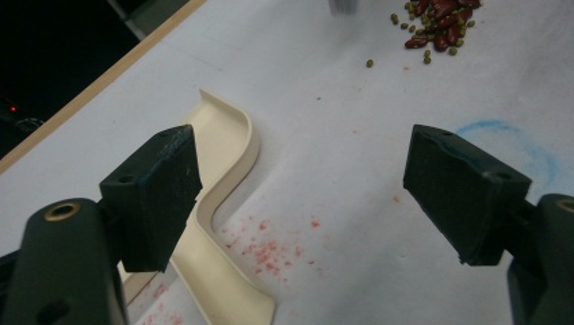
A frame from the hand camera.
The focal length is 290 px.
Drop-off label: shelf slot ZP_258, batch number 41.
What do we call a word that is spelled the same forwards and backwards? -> It is called a palindrome.
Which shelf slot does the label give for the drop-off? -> ZP_258
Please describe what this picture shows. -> An open black gripper is above a white work surface with a curved cream-coloured piece, scattered red bits, a blue mark and a small pile of red and green beans.
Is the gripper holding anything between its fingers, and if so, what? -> No, it's empty.
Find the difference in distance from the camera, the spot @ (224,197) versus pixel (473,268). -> roughly 6.7 centimeters
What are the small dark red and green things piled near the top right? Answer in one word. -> Beans
